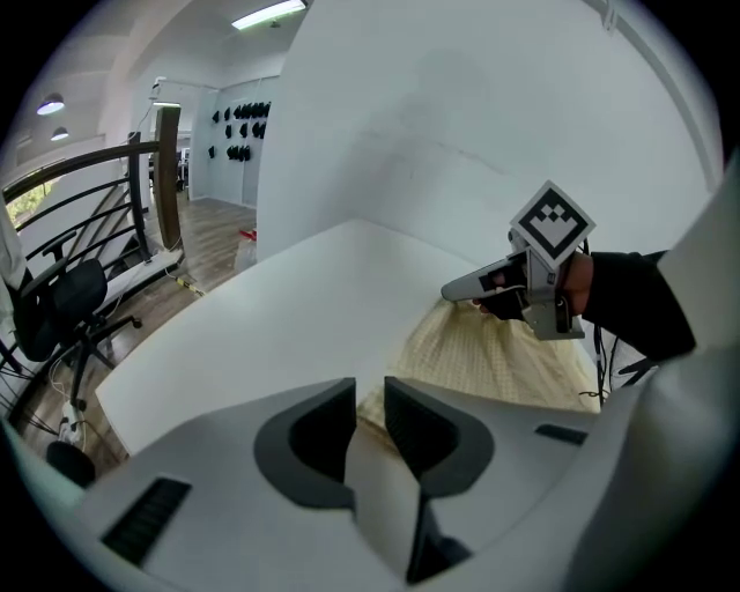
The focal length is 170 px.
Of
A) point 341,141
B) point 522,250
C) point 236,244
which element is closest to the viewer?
point 522,250

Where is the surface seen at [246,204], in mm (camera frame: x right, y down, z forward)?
(-2250, -1658, 2542)

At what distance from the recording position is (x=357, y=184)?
1.585 feet

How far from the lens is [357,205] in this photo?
51.6 cm

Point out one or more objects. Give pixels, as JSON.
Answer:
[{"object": "cloth", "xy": [496, 357]}, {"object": "office chair", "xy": [57, 305]}]

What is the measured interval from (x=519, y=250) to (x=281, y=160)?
71.7cm

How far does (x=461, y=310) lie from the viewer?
25.1 cm

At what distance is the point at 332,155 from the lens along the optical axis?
0.450 metres

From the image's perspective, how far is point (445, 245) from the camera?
51.6cm

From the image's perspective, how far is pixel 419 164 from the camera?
0.419 meters

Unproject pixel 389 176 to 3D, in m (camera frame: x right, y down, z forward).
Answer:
(0.053, -0.352, 0.453)

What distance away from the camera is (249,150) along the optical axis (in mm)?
2034

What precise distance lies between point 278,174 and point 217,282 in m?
1.351

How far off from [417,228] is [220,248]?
2244mm

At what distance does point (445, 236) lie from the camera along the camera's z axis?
1.648 feet

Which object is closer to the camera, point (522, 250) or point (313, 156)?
point (522, 250)

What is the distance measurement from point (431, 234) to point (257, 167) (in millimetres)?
3240

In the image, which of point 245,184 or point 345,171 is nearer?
point 345,171
